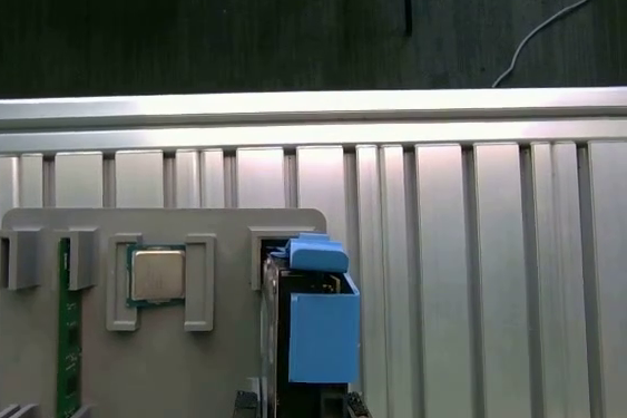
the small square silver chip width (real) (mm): 31
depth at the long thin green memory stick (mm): 253
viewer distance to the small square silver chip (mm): 266
